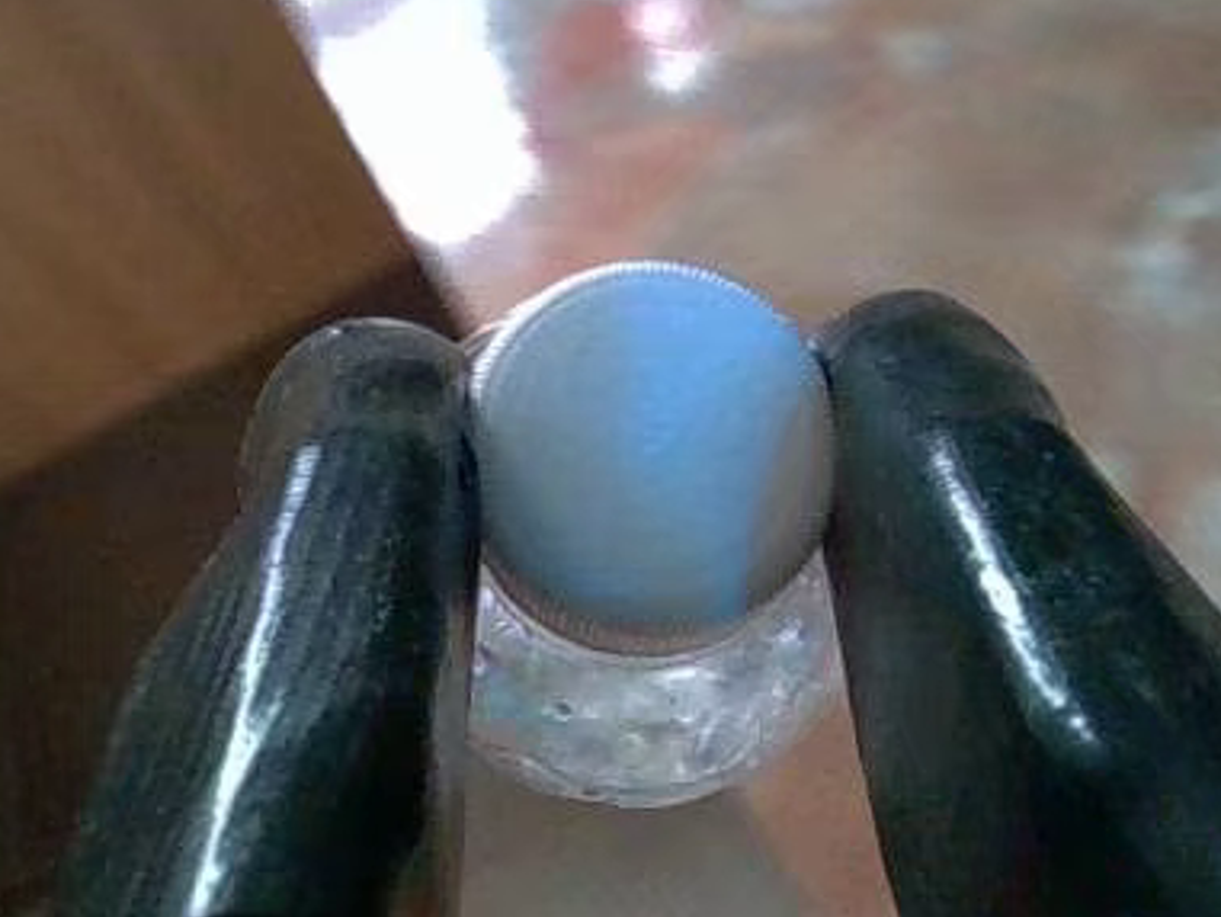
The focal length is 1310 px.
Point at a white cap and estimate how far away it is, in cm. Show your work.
Location: (652, 428)
Opposite edges: (640, 263), (668, 646)
Size in pixels = √((668 - 640)² + (646 - 263)²) = 384 px
Actual size ≈ 2.7 cm
Depth = focal length × actual size / size in pixels = 1310 × 2.7 / 384 = 9.2 cm
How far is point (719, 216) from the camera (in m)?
0.36
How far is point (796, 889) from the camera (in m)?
0.25
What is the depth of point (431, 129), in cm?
42.2
